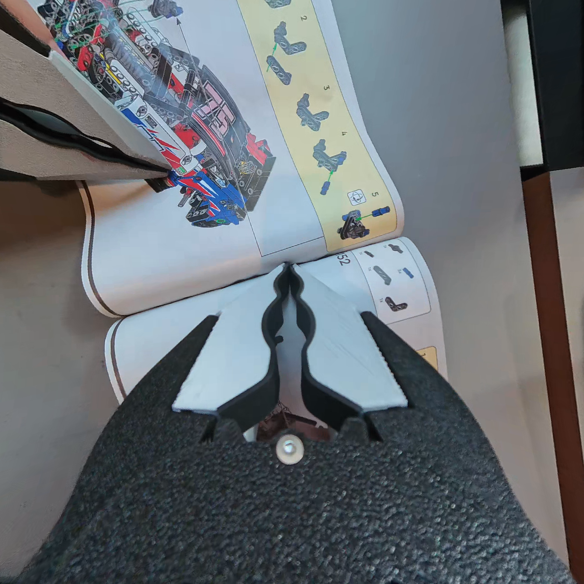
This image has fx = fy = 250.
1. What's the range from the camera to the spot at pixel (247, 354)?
7.9 cm.
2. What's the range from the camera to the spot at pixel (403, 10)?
16.9 cm.
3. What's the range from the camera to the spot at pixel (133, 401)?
6.5 cm.
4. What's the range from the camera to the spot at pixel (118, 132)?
13.1 cm.
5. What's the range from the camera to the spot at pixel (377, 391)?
6.8 cm.
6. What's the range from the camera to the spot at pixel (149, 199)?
15.9 cm.
